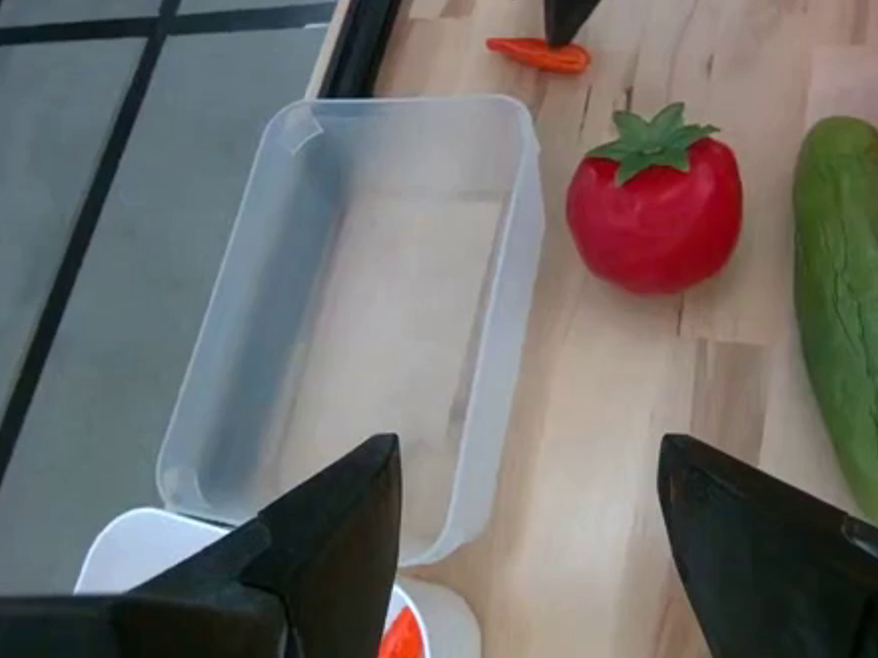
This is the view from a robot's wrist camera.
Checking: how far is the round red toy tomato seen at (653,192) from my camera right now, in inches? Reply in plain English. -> The distance from the camera to the round red toy tomato seen at (653,192) is 9.1 inches.
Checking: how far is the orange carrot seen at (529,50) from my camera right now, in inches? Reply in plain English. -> The distance from the camera to the orange carrot seen at (529,50) is 13.2 inches.
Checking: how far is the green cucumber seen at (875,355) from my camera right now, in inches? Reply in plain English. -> The distance from the camera to the green cucumber seen at (875,355) is 8.4 inches.
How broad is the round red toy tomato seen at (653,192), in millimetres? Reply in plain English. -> Width-wise, the round red toy tomato seen at (653,192) comes in at 64 millimetres.
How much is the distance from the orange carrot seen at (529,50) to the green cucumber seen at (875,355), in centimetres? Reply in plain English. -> A string stretched from the orange carrot seen at (529,50) to the green cucumber seen at (875,355) would measure 22.6 centimetres.
